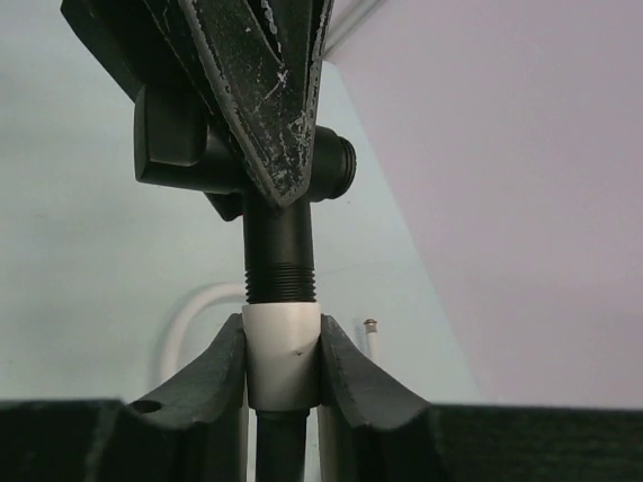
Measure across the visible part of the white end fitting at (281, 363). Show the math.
Actual size ≈ 2.9 cm
Edges: (281, 303), (281, 411)
Size in pixels = 411 − 303 = 108 px
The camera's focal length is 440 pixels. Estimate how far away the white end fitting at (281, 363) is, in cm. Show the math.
Distance from the camera = focal length × actual size / size in pixels = 440 × 2.9 / 108 = 11.8 cm
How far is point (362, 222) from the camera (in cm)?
68.7
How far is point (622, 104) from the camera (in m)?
0.57
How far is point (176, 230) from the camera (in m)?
0.44
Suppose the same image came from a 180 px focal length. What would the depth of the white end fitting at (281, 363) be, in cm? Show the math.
Distance from the camera = focal length × actual size / size in pixels = 180 × 2.9 / 108 = 4.8 cm
